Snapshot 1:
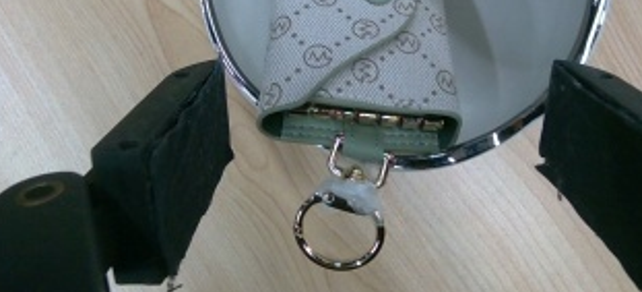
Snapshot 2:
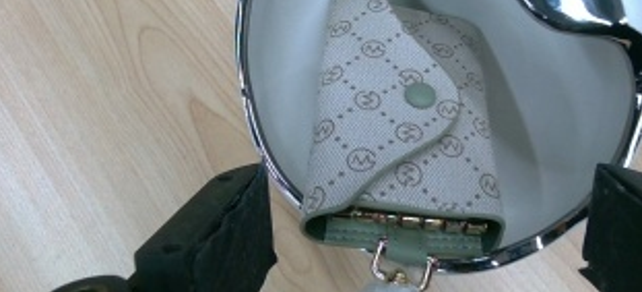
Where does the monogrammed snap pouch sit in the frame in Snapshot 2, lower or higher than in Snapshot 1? lower
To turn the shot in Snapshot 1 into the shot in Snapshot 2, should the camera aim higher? yes
